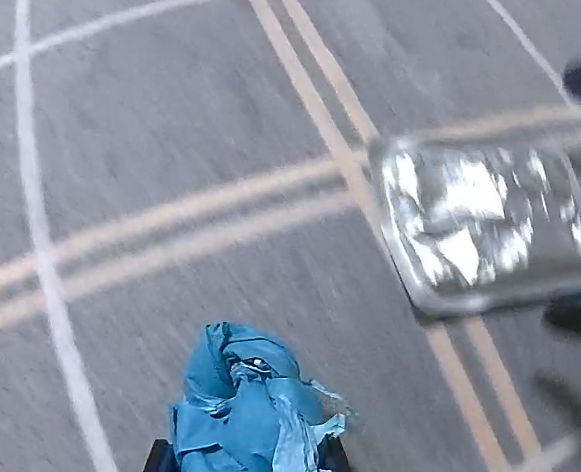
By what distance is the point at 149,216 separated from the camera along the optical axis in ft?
0.541

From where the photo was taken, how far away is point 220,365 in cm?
11.5

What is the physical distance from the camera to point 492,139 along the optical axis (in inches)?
7.48

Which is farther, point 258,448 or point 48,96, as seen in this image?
point 48,96

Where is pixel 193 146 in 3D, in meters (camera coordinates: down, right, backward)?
(-0.035, -0.036, -0.179)

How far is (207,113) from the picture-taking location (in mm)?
186

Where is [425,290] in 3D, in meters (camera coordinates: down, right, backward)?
(0.017, 0.046, -0.159)

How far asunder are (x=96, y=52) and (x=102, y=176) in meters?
0.072

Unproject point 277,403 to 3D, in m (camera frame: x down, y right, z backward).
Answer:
(0.038, -0.003, -0.103)

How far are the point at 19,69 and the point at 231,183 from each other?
12.6 centimetres

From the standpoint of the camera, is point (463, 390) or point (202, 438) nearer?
point (202, 438)

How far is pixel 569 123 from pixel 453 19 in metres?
0.077

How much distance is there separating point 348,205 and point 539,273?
0.075m

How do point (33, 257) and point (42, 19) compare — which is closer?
point (33, 257)

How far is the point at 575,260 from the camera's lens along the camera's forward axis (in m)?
0.163

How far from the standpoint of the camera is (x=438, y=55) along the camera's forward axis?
0.687 feet

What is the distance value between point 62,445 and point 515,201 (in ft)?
0.587

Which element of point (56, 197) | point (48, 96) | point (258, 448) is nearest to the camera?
point (258, 448)

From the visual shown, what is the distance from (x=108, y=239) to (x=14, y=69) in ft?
0.371

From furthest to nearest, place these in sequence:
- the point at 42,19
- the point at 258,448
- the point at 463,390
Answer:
1. the point at 42,19
2. the point at 463,390
3. the point at 258,448

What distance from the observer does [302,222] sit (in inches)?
6.60

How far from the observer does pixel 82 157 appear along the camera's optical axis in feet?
0.571

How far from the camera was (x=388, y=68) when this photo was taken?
203mm
